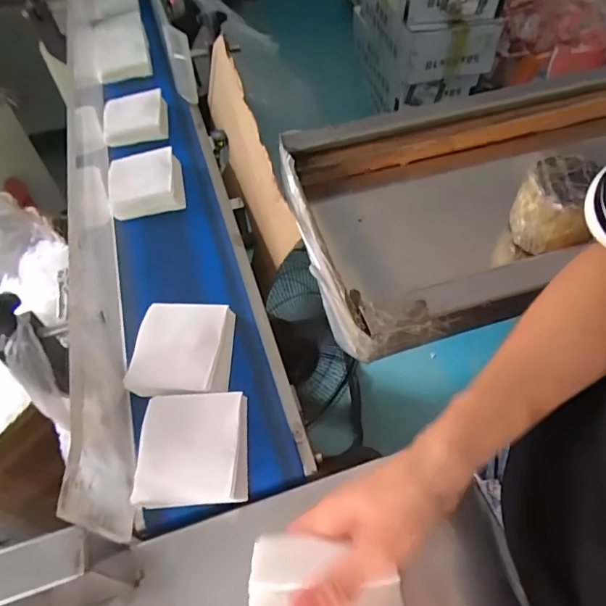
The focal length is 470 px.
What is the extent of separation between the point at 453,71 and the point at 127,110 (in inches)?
49.11

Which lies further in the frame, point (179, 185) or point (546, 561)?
point (179, 185)

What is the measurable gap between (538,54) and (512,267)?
1.674 metres

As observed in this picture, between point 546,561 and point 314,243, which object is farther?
point 314,243

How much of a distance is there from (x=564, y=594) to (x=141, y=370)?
39.3 centimetres

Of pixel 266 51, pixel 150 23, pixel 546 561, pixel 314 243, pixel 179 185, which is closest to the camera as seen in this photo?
pixel 546 561

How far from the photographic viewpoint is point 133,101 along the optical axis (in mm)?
751

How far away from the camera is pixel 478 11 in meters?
1.392

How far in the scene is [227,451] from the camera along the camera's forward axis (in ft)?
1.346

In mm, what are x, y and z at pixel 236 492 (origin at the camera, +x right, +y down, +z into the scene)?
(-58, 166, 411)

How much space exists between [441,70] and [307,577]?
1.652 m

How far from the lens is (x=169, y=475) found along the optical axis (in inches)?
16.03

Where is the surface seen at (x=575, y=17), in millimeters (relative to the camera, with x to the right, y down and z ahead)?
(934, -976, 1607)

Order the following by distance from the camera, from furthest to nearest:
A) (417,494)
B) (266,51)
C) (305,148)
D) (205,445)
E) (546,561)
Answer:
(266,51), (305,148), (205,445), (546,561), (417,494)

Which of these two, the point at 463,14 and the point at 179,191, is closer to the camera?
the point at 179,191

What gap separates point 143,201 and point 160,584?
44.5 cm

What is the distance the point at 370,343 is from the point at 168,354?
206 millimetres

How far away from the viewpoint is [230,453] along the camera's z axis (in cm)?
41.0

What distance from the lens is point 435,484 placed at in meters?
0.295

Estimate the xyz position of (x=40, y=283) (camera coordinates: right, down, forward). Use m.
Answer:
(-0.432, -0.032, 0.771)

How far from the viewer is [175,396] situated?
45.3 centimetres

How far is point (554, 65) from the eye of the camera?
64.91 inches

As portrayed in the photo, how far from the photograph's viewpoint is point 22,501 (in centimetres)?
86.5
